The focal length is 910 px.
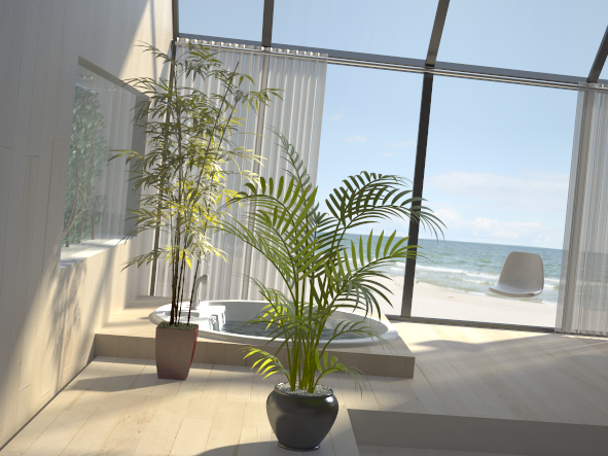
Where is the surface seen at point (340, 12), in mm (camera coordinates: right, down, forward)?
(699, -4158, 17483)

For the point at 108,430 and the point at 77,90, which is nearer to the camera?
the point at 108,430

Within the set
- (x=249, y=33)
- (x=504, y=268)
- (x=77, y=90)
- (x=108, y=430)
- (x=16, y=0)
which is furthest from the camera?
(x=249, y=33)

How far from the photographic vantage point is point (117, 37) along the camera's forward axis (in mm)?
5034

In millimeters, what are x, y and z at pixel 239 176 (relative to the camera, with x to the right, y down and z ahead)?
(-507, -409, 7272)

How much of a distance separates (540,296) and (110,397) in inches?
559

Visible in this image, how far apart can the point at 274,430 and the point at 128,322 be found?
2.14 m

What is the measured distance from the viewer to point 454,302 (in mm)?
17729

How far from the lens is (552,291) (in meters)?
17.4

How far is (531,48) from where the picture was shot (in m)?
17.3

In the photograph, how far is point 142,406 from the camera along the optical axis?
426cm

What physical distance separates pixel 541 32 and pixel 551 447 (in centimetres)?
1405

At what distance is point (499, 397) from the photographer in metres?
4.97

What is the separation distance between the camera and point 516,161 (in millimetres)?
17420

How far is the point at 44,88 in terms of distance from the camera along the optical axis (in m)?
3.67

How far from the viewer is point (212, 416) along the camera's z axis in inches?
164

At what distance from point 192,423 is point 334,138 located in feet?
45.6

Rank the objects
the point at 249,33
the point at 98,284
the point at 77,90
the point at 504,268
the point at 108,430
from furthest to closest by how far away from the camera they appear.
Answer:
the point at 249,33 → the point at 504,268 → the point at 98,284 → the point at 77,90 → the point at 108,430

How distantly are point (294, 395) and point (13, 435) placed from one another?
3.67 feet

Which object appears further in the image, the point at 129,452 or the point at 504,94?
the point at 504,94

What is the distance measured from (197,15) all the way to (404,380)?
42.2 feet

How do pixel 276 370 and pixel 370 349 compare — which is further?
pixel 370 349

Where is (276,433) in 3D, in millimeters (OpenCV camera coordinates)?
(-109, 836, 3759)
